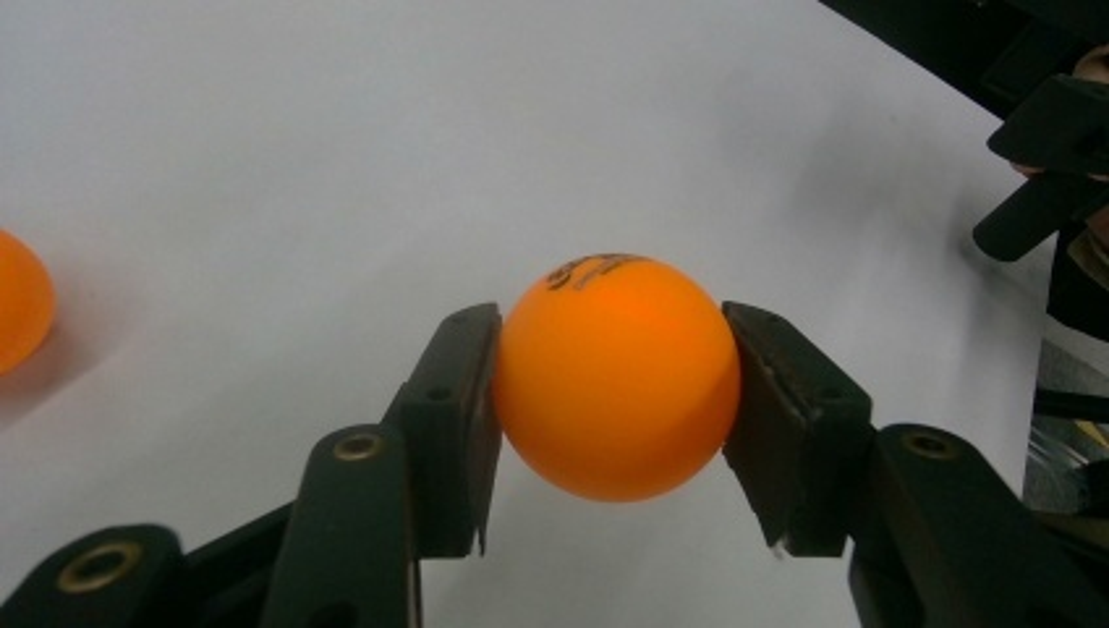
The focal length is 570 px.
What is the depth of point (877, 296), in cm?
25.5
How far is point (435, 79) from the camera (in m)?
0.238
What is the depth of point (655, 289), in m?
0.077
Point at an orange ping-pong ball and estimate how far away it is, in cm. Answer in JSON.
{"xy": [618, 357], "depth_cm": 7.1}
